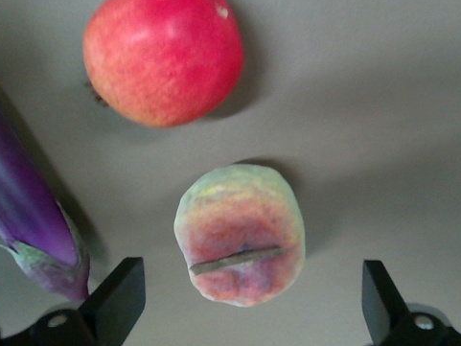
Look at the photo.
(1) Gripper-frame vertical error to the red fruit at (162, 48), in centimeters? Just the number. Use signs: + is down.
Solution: -9.6
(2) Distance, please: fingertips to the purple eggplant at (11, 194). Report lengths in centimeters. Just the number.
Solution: 16.2
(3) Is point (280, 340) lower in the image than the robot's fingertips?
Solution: yes
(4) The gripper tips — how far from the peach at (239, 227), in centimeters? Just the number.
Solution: 2.6
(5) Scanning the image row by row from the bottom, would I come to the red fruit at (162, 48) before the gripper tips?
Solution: no
